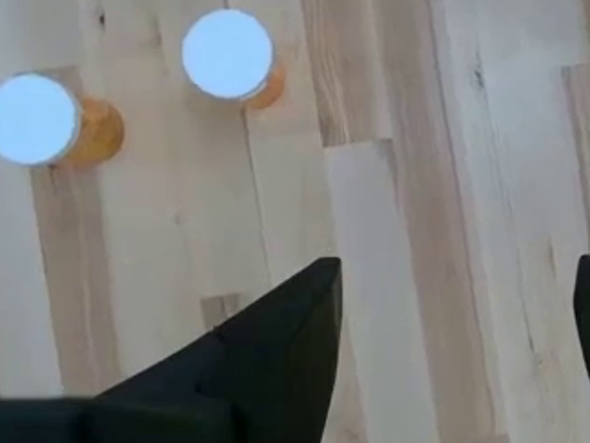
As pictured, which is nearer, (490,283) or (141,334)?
(490,283)

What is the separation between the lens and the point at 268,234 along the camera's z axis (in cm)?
37.3

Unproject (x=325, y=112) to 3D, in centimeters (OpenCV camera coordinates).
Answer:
(2.0, -6.7, 36.4)

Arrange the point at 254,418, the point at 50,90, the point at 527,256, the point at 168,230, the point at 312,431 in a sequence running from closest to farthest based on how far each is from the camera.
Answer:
the point at 254,418, the point at 312,431, the point at 50,90, the point at 527,256, the point at 168,230

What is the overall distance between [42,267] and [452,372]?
25.8 cm

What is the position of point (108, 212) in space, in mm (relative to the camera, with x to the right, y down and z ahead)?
(-110, -6, 385)

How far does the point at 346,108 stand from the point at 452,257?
113 millimetres

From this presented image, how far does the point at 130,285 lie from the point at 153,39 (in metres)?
0.151

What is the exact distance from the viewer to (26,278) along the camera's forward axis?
1.293ft

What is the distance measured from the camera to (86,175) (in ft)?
1.266

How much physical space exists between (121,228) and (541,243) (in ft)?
0.850

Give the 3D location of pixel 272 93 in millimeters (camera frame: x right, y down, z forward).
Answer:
(-12, -76, 355)

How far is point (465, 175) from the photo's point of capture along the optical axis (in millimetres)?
354

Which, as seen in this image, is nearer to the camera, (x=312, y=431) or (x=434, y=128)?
(x=312, y=431)

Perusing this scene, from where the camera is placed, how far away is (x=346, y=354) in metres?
0.370

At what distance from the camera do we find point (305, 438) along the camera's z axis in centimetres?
8.5

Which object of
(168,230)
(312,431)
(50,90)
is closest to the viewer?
(312,431)

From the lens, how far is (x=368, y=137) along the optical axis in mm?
361

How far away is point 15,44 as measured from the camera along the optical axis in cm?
38.7

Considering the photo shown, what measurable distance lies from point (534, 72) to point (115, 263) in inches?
11.18

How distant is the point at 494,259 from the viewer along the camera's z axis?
354mm

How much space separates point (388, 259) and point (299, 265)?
5.5 cm

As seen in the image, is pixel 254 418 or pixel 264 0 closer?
pixel 254 418
